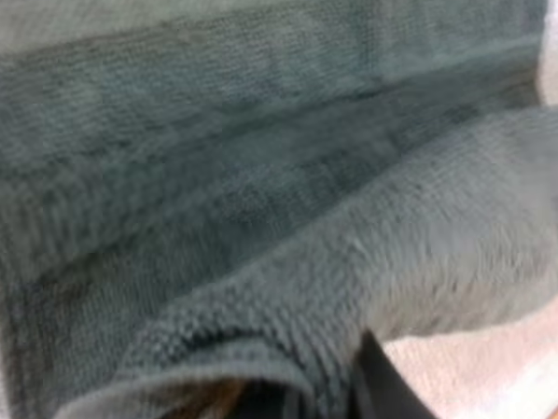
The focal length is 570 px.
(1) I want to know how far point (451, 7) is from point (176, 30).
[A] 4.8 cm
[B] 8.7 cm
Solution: B
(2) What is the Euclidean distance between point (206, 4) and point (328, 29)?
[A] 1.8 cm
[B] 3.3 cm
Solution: B
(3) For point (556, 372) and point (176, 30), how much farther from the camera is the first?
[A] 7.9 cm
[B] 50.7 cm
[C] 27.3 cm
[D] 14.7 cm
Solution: C
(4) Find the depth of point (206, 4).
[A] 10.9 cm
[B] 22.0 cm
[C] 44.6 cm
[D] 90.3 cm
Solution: A
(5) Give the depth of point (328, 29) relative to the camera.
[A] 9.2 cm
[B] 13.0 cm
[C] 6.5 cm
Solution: B
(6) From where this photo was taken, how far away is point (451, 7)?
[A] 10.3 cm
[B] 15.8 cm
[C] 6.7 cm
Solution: B
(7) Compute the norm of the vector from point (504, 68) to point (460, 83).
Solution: 2.5 cm
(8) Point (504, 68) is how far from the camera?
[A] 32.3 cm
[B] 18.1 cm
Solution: B
